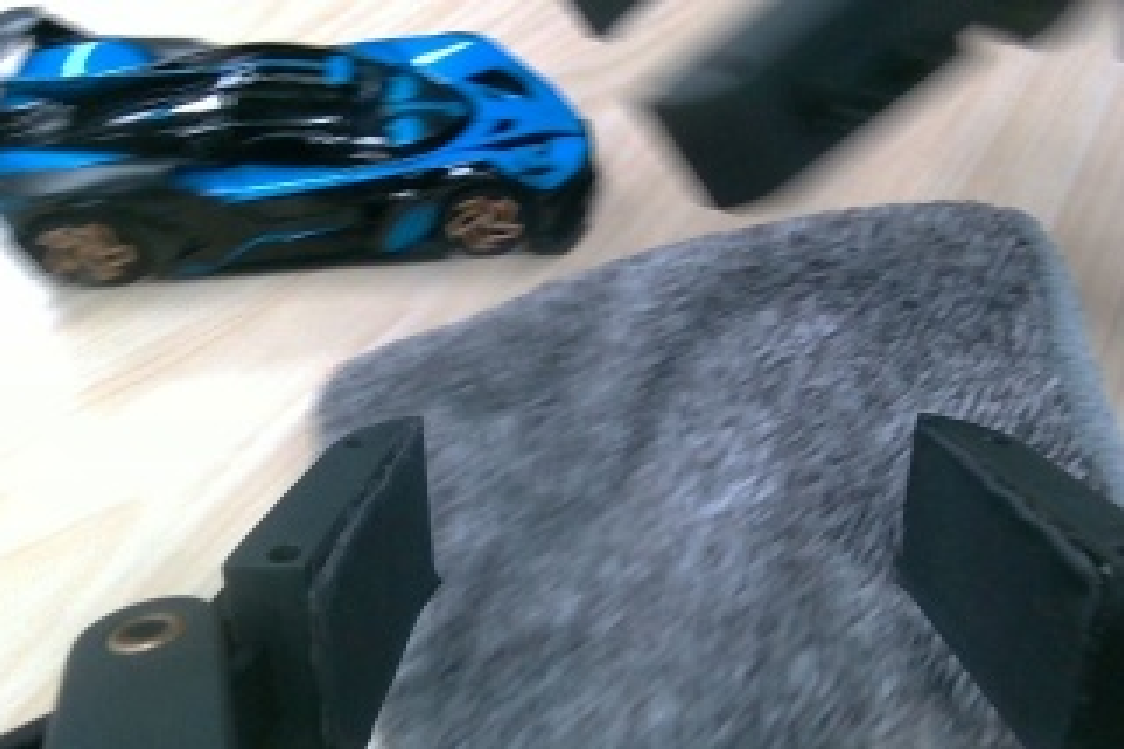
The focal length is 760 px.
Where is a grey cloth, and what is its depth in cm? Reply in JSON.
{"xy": [681, 677], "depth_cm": 12.3}
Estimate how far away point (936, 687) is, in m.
0.122
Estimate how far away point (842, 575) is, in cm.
13.8
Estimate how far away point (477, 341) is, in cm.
17.8
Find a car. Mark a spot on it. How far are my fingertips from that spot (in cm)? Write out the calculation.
Where the fingertips would meet: at (657, 470), depth ≈ 11.4 cm
Car: at (166, 155), depth ≈ 17.2 cm
Forward = object depth - fingertip depth = 17.2 - 11.4 = 5.8 cm
Right of the fingertips ≈ -10.7 cm
Down from the fingertips ≈ -6.8 cm
Total distance = √(forward² + right² + down²) = √(5.8² + (-10.7)² + (-6.8)²) = 13.9 cm
